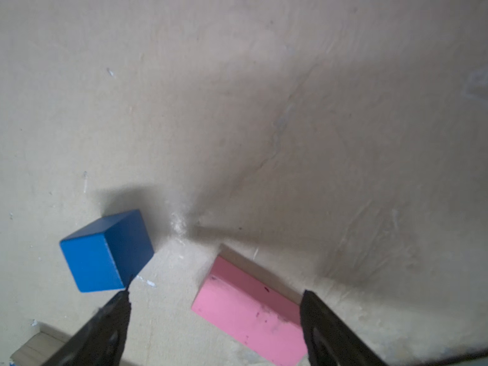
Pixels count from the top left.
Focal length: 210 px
Based on the image, should the gripper go right or left to steer clear of the pink block @ (x=241, y=305)? left
Across the image, toward the pink block @ (x=241, y=305), which way does the dark-blue cube @ (x=107, y=250) need to go? Left or right? right
Relative to the photo, should the dark-blue cube @ (x=107, y=250) be pushed down or up so it arrives at the pink block @ (x=241, y=305)? down
